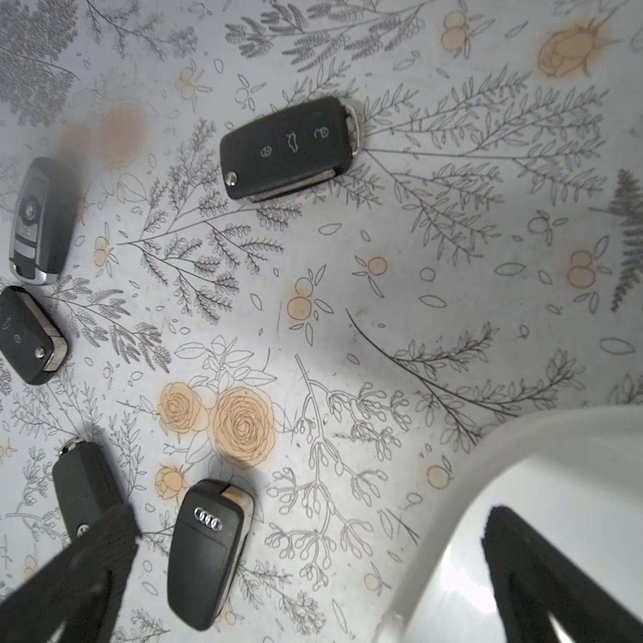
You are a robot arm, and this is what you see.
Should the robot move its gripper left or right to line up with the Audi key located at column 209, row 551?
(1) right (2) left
2
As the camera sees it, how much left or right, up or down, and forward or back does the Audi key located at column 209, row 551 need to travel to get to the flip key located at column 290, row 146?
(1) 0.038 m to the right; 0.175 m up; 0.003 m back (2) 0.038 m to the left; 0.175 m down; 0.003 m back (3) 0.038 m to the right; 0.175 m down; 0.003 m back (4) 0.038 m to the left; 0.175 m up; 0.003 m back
1
